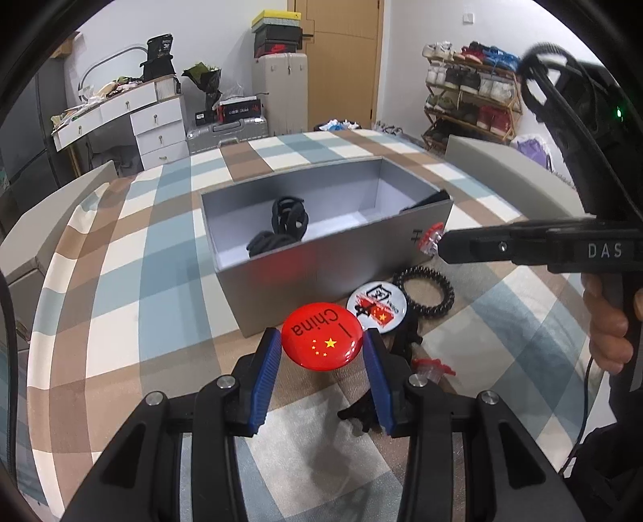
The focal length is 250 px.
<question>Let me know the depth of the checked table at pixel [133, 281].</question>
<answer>189 mm or so.</answer>
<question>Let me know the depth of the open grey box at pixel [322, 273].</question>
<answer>152 mm or so.</answer>
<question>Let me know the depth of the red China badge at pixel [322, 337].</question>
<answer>121 mm or so.</answer>
